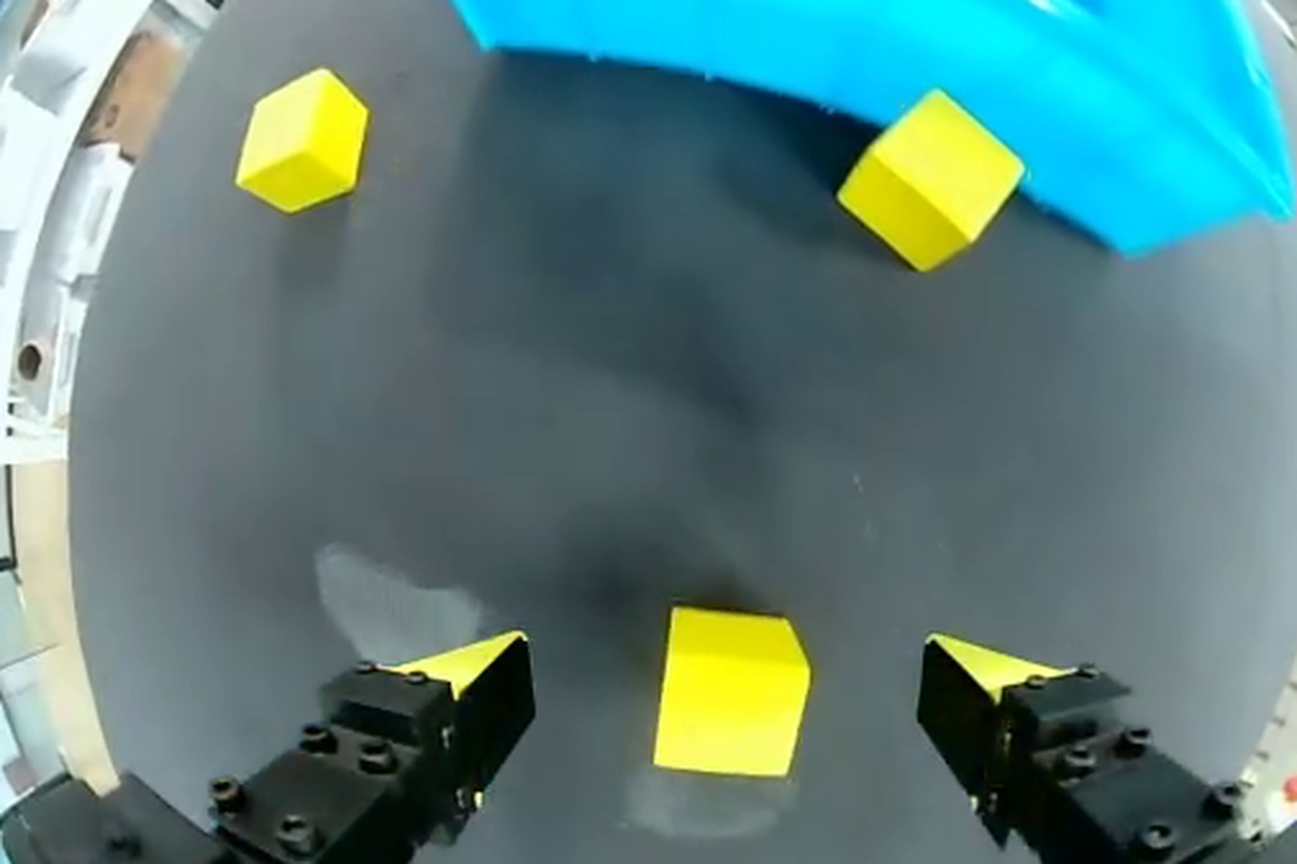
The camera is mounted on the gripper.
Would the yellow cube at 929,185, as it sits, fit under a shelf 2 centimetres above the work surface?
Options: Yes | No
No
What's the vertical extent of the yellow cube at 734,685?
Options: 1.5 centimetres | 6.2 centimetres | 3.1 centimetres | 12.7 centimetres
3.1 centimetres
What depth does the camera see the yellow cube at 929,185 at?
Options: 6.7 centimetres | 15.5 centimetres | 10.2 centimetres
10.2 centimetres
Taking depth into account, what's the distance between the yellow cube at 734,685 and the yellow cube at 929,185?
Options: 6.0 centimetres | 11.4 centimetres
11.4 centimetres
